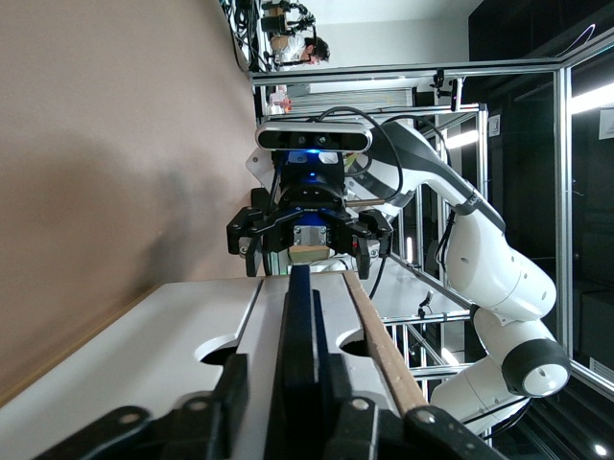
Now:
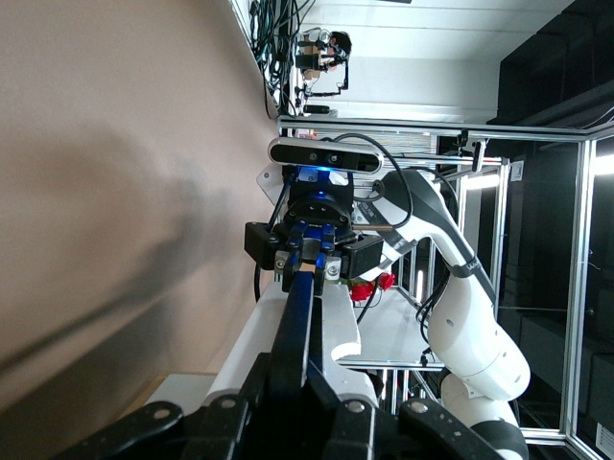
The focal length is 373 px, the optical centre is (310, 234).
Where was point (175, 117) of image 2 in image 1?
[136, 17]
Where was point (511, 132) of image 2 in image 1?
[487, 68]
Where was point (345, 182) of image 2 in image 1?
moved
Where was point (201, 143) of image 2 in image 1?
[170, 61]
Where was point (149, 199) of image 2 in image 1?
[119, 94]
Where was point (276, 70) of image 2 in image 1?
[242, 20]
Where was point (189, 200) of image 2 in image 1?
[164, 117]
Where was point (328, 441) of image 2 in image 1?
on the gripper
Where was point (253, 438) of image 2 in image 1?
on the gripper
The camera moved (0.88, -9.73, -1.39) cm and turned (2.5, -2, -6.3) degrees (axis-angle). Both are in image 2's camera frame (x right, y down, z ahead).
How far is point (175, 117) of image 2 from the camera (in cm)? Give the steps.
Same point in image 1: (136, 17)
Lens distortion: small
Corrected for the turn = (136, 17) rotated by (-2.5, 2, 6.3) degrees = (178, 25)
Disparity in y = 25 - 117 = -92 px
Pixels from centre = 25 - 234 = -209 px
Depth = (focal length × move down - pixels from centre × move ahead) / disparity = (373 × (-9.73) - (-209) × (-1.39)) / (-92) = (-3629.29 - 290.51) / (-92) = -3919.8 / (-92) = 42.6 cm
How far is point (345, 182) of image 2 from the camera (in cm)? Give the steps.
Same point in image 1: it moved, so can't triangulate
Estimated depth ≈ 36.8 cm
